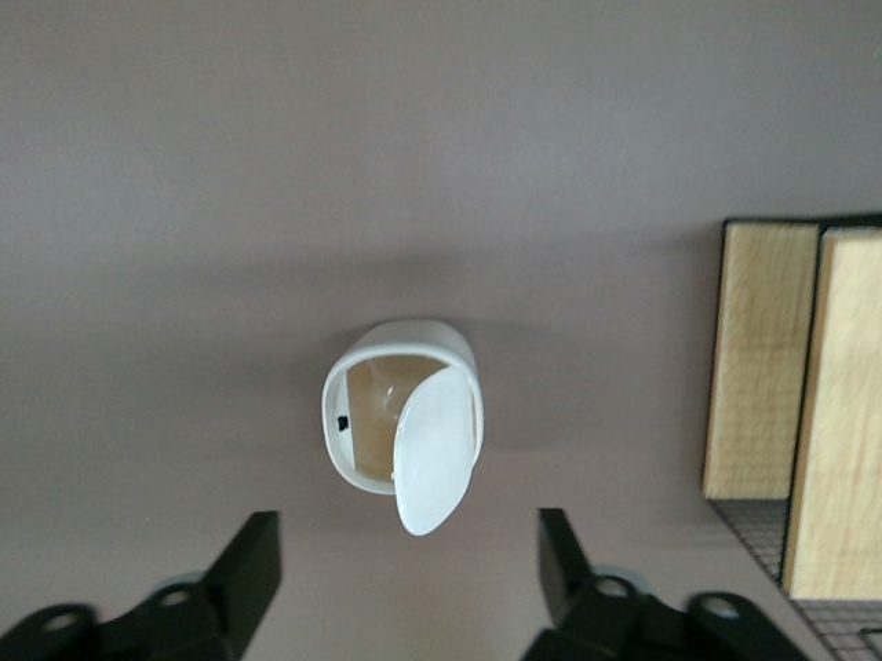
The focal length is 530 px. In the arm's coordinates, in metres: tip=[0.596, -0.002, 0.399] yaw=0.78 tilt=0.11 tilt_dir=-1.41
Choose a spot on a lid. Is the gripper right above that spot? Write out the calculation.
Lid: pixel (438, 449)
Where the gripper would land: (463, 298)
Error right in the image ≈ -0.016 m
Error up in the image ≈ -0.102 m
Image right, in the arm's axes = (cos(yaw), sin(yaw)) = (cos(0.78), sin(0.78)) = (0.711, 0.703)
Image up, in the arm's axes = (-sin(yaw), cos(yaw)) = (-0.703, 0.711)
Move = error right * image right + error up * image up = -0.016 * (0.711, 0.703) + (-0.102) * (-0.703, 0.711) = (0.060, -0.084) m
New position = tip + move = (0.596, -0.002) + (0.060, -0.084) = (0.656, -0.086) m
Length of the move = sqrt(0.060^2 + (-0.084)^2) = 0.103 m
Lined up (within 0.02 m)? 0.103 >= 0.02, so no
